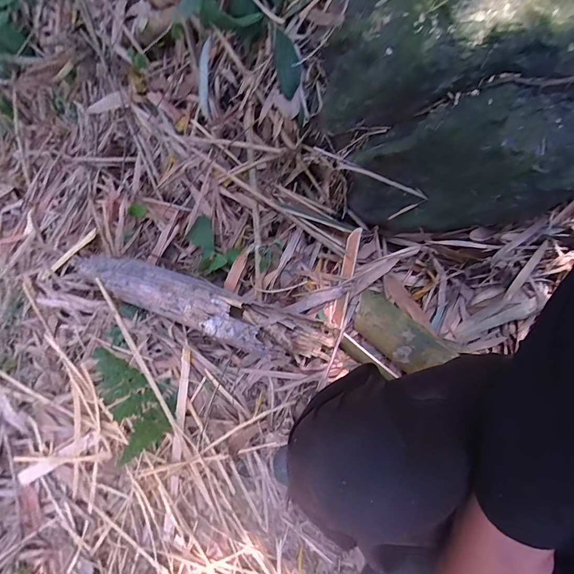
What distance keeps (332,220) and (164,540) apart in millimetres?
743

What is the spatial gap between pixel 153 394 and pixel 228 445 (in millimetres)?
194

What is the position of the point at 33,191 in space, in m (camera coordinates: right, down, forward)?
(-0.969, -0.365, 1.353)

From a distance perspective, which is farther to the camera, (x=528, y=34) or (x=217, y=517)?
(x=217, y=517)

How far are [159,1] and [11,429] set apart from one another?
1073mm

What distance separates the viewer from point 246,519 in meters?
0.715

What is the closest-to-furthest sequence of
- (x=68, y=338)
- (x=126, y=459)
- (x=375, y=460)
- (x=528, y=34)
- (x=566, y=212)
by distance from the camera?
(x=375, y=460) < (x=528, y=34) < (x=566, y=212) < (x=126, y=459) < (x=68, y=338)

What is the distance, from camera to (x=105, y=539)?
2.439 ft

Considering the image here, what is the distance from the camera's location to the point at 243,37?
69.1 cm

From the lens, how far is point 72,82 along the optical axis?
114.5cm

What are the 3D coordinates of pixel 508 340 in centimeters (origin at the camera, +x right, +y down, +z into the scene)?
(39.9, 9.7, 63.7)

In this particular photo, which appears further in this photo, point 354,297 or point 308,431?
point 354,297

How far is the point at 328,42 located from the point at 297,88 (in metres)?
0.086

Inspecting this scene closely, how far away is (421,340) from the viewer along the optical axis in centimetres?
66.5

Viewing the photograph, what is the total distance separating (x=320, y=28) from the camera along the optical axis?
2.004 ft

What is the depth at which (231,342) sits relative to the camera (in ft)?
2.313

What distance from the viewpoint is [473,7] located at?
45.9 centimetres

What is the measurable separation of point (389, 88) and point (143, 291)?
1.947ft

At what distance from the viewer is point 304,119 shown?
0.659 m

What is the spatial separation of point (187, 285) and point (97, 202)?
616 millimetres

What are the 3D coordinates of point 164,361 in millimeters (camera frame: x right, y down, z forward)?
(-275, 167, 794)

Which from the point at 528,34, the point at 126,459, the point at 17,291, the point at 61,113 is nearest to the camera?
the point at 528,34

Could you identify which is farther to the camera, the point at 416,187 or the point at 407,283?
the point at 407,283
